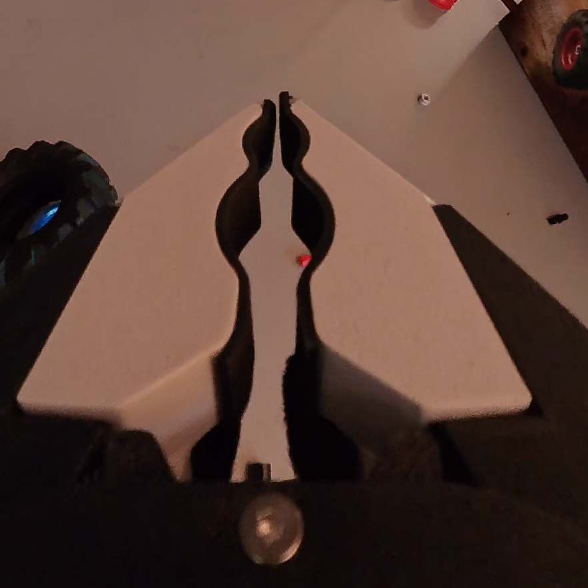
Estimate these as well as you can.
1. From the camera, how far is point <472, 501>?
About 5.9cm.
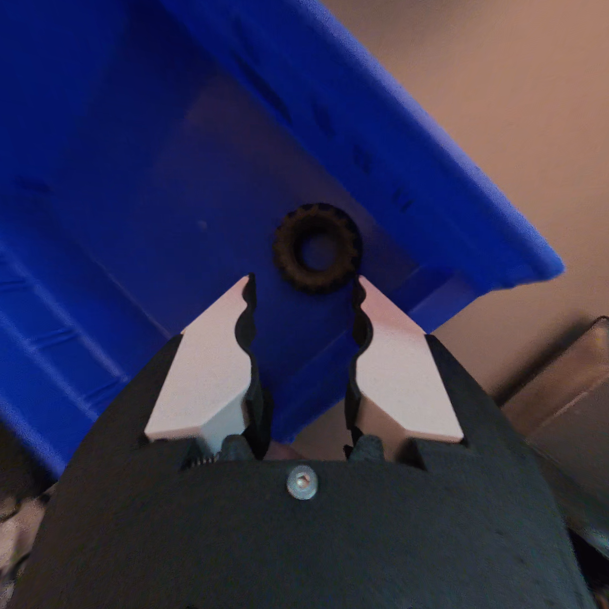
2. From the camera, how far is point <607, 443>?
About 15.0cm.
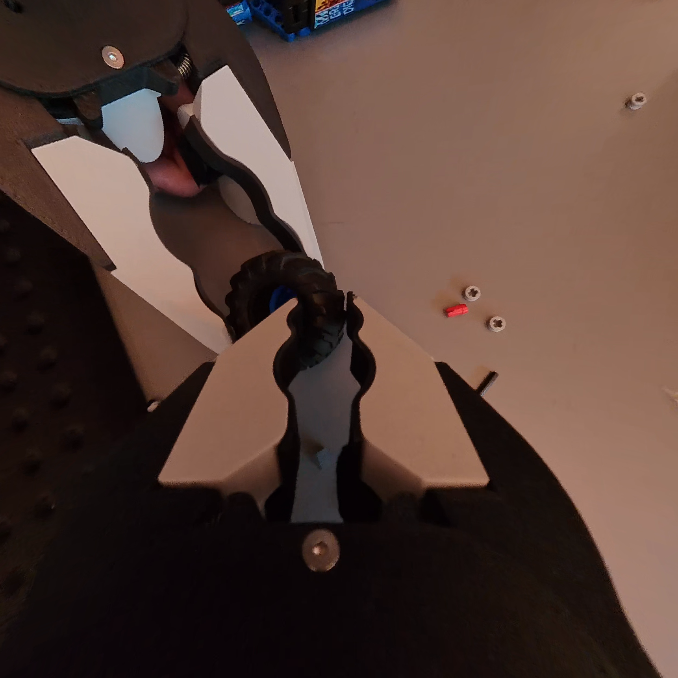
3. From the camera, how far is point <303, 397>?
About 16.7cm.
